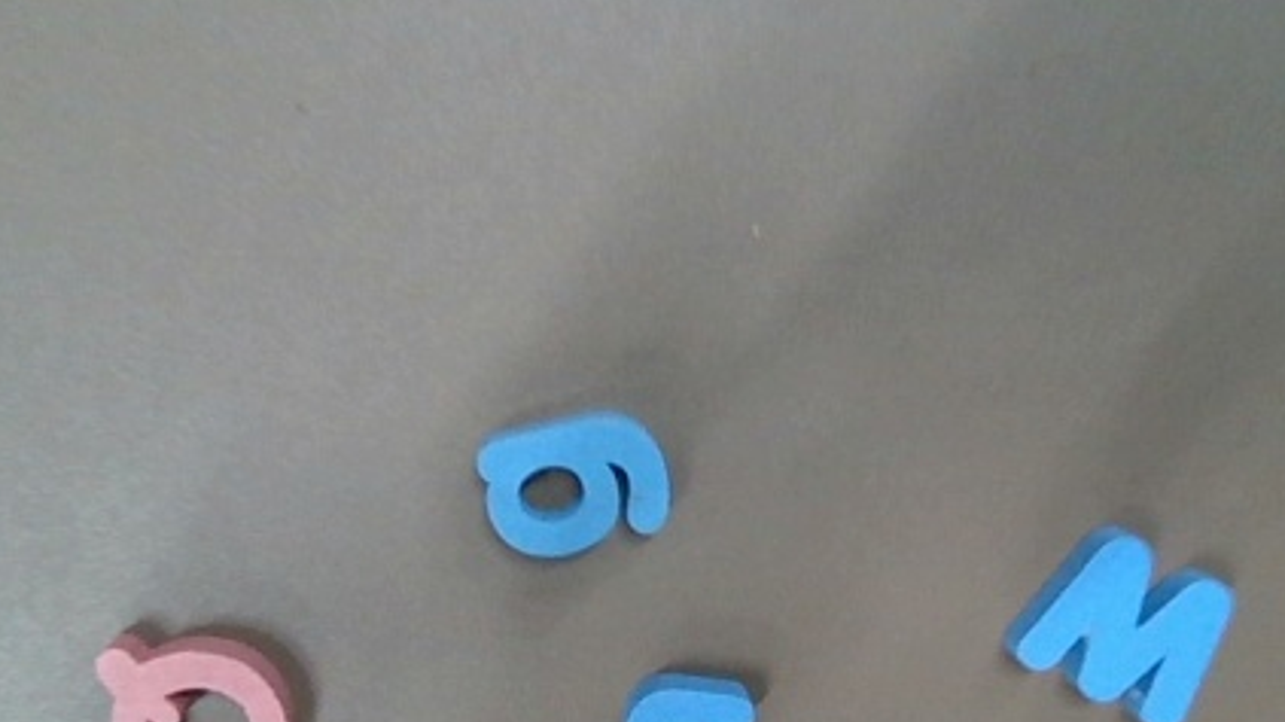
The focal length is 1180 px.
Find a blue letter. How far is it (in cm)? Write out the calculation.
Location: (1134, 647)
Endpoints: (1084, 697), (1153, 561)
Apparent span = sqrt((1153 - 1084)**2 + (697 - 561)**2) = 153 px
Real span ~ 3.0 cm
Depth = focal length * real span / apparent span = 1180 * 3.0 / 153 = 23.1 cm
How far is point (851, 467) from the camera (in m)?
0.222
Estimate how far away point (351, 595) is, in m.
0.220
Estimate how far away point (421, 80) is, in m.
0.200
